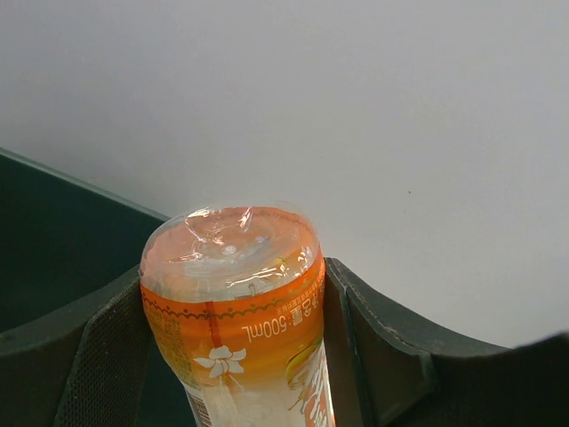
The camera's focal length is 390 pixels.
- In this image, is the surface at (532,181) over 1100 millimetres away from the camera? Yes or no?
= No
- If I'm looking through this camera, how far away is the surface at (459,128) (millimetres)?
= 488
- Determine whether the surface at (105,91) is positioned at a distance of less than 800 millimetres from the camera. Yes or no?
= Yes
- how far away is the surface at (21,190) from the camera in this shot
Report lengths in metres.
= 0.361
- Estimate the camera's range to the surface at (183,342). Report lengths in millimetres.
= 111
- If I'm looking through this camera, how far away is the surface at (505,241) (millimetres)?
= 602
